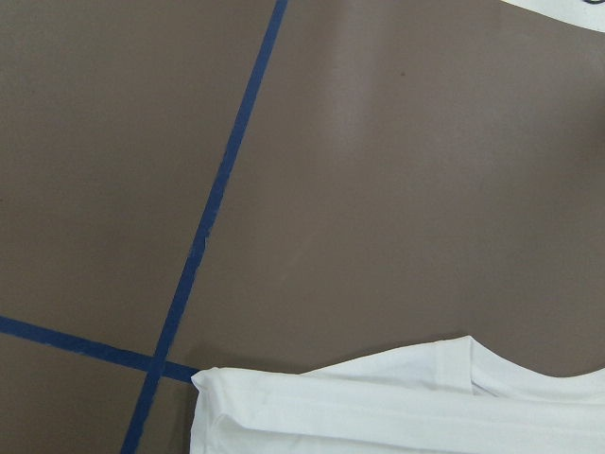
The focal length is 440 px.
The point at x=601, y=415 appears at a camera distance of 32.3 centimetres.
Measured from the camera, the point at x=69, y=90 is 33.9 centimetres away.
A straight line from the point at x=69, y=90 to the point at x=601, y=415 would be 47.1 centimetres long.
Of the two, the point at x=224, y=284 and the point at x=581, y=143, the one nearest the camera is the point at x=224, y=284.
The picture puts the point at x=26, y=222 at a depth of 30.8 centimetres.
